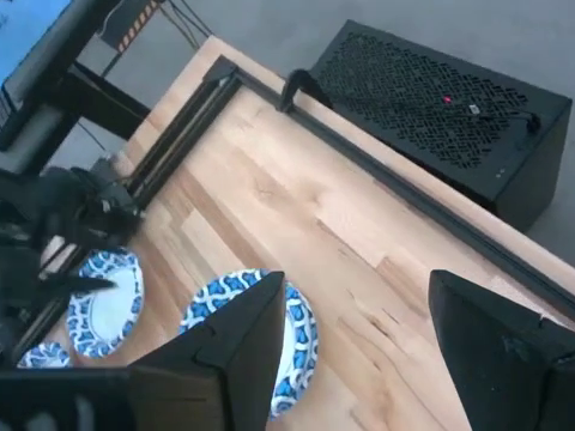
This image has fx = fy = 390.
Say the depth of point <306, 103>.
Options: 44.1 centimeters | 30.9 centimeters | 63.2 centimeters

63.2 centimeters

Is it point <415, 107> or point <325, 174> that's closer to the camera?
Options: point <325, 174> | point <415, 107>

point <325, 174>

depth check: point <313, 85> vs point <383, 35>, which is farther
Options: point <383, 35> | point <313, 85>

point <383, 35>

